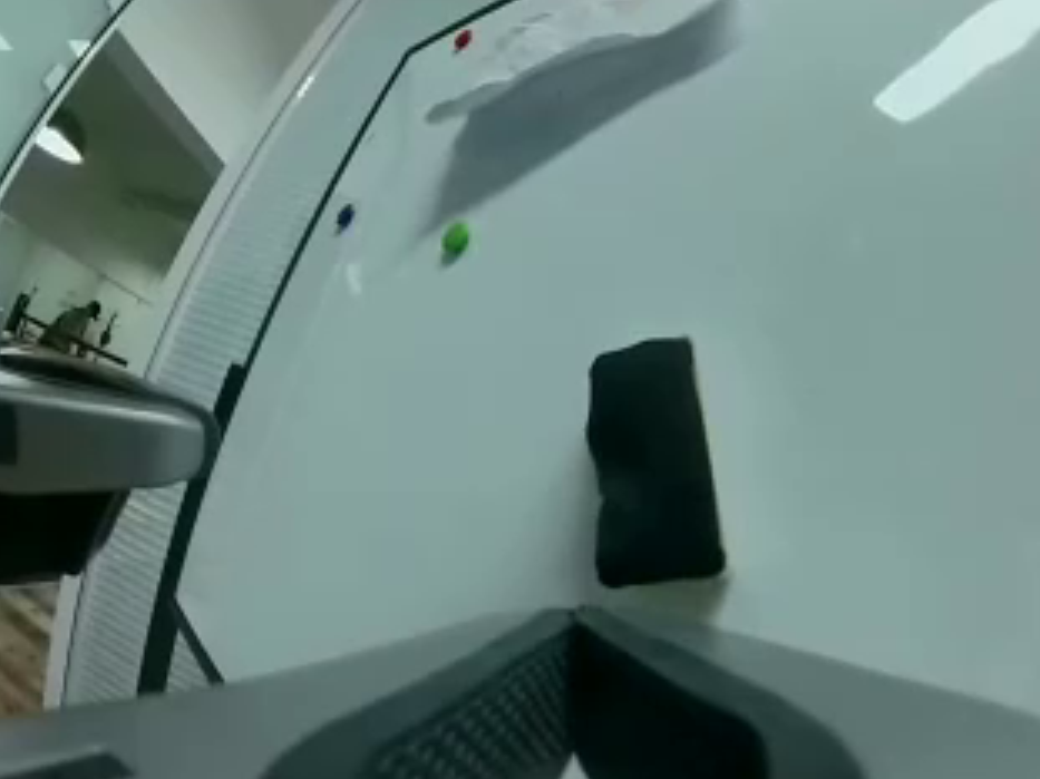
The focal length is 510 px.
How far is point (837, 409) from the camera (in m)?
0.211
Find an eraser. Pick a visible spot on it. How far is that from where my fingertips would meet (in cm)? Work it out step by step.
Where the fingertips would meet: at (544, 601), depth: about 10.7 cm
Eraser: at (657, 459), depth: about 20.9 cm
Forward = object depth - fingertip depth = 20.9 - 10.7 = 10.2 cm
Right of the fingertips: about 4.1 cm
Down from the fingertips: about -1.3 cm
Straight-line distance = sqrt(forward^2 + right^2 + down^2) = sqrt(10.2^2 + 4.1^2 + (-1.3)^2) = 11.1 cm
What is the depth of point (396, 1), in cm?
128.9
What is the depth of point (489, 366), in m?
0.342
